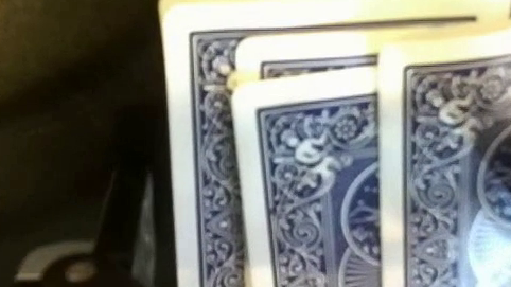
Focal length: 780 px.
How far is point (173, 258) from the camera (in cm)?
16.5
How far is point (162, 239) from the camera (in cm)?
16.5
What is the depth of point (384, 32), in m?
0.145
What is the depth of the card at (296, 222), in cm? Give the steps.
True span ≈ 2.7 cm
Opposite edges: (245, 226), (377, 216)
Apparent span = sqrt((377 - 245)^2 + (226 - 216)^2) = 132 px
Distance = focal length * true span / apparent span = 780 * 2.7 / 132 = 16.0 cm
